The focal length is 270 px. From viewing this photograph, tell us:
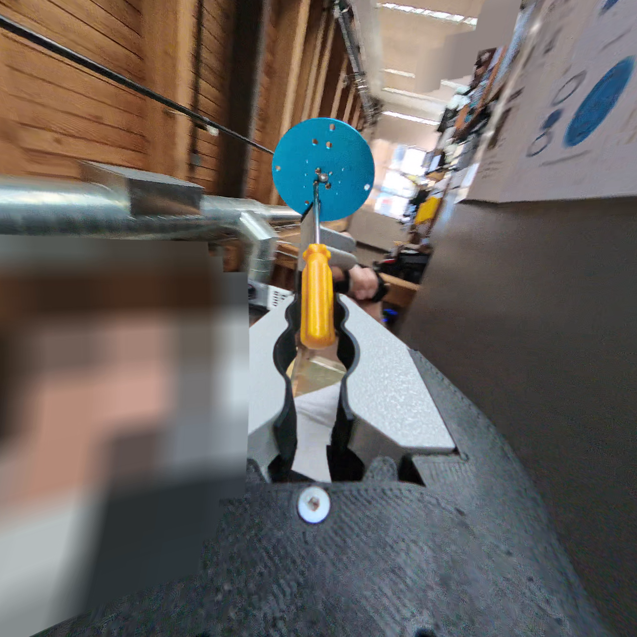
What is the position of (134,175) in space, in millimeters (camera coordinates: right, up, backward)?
(-1126, 878, -1636)

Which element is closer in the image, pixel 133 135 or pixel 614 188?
pixel 614 188

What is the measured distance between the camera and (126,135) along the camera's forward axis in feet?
7.054

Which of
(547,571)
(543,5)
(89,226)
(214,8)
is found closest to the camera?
(547,571)

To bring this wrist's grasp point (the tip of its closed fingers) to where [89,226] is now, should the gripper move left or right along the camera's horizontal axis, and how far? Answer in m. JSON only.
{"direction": "left", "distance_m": 1.195}

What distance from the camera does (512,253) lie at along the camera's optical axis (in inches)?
7.34

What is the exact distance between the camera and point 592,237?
120mm

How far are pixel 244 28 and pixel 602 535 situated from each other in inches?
161.19

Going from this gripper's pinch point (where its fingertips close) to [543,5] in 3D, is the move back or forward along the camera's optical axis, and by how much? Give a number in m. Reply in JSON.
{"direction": "forward", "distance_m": 0.097}

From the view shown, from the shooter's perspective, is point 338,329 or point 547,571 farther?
point 338,329

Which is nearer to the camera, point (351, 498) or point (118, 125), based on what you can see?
point (351, 498)

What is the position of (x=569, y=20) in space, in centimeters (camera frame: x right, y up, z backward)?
(19.2, 22.8, -20.5)

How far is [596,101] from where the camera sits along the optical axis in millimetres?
151

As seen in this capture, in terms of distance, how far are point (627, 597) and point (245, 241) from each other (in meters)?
3.145

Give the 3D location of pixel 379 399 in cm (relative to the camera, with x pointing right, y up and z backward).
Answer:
(1.7, -2.3, -7.6)

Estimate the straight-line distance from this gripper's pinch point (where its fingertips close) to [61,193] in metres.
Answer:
1.788

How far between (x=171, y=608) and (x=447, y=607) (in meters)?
0.040

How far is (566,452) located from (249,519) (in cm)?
11.5

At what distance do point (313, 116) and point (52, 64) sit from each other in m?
4.169

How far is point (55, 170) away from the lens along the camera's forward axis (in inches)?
69.93

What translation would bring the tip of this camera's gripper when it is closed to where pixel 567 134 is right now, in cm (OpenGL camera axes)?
(15.8, 10.2, -1.5)

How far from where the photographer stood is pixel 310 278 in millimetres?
148

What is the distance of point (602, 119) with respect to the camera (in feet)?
0.458

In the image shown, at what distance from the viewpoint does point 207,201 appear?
2.384 meters

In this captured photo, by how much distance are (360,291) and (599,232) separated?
0.210 m

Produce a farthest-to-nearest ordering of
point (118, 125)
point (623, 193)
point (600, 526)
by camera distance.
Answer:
point (118, 125) > point (623, 193) > point (600, 526)

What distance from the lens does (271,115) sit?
12.728 feet
